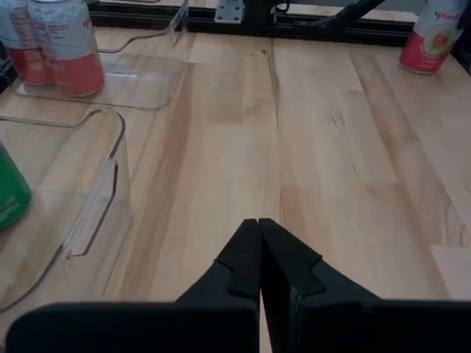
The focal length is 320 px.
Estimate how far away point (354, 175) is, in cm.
36.4
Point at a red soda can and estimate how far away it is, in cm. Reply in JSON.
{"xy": [434, 37], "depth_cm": 47.2}
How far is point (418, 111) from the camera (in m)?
0.455
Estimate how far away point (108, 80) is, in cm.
47.5
